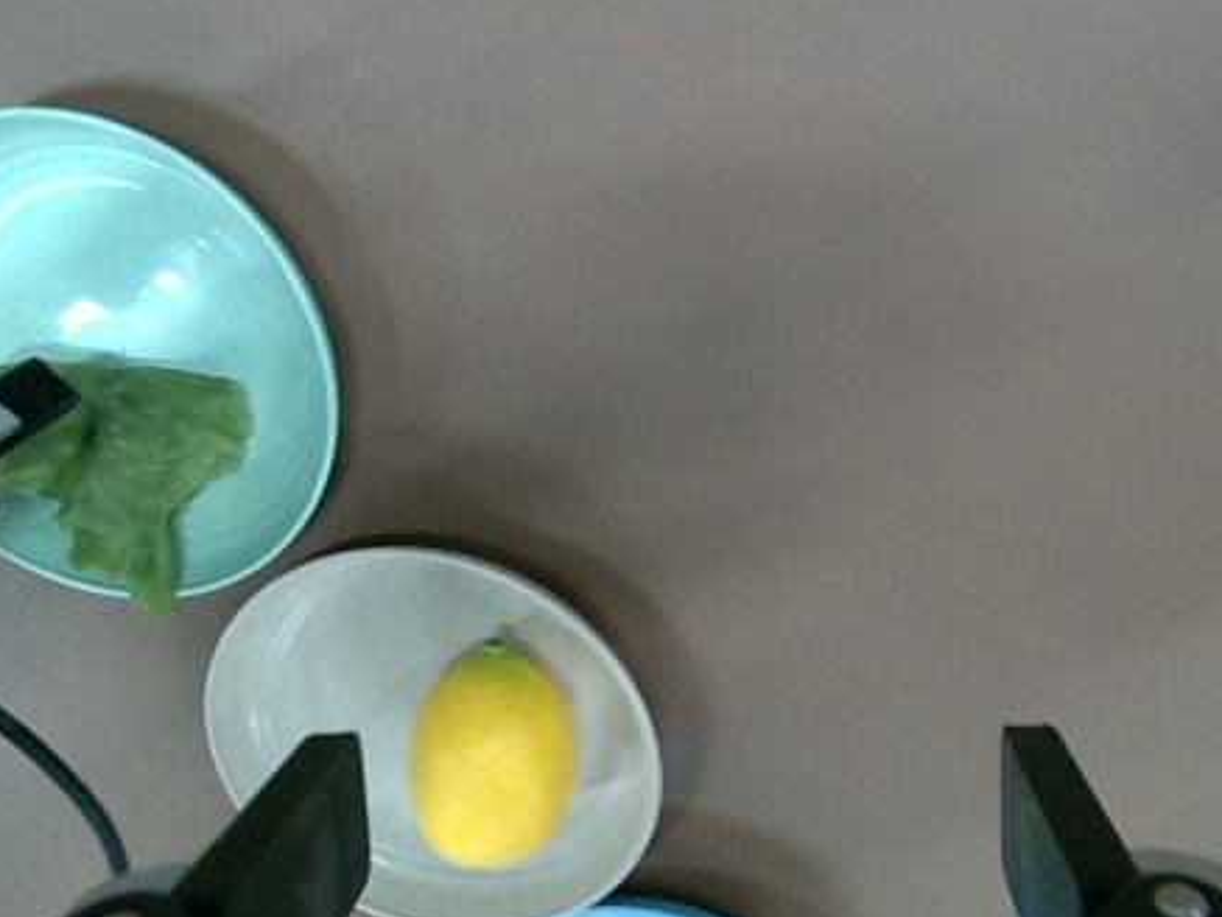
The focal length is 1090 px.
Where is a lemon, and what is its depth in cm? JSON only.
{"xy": [493, 750], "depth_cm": 39.4}
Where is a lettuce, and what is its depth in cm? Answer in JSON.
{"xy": [132, 462], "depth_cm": 39.4}
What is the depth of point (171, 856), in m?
0.517
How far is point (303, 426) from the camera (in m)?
0.417
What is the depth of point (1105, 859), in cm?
11.4
